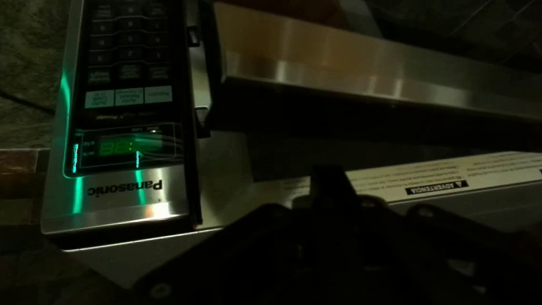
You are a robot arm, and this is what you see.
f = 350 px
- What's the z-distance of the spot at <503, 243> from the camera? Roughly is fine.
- About 105 mm.
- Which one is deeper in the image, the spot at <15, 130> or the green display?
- That's the spot at <15, 130>.
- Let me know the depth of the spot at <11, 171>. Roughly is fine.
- About 620 mm from the camera.
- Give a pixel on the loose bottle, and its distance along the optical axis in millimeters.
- I don't see any loose bottle in this image.
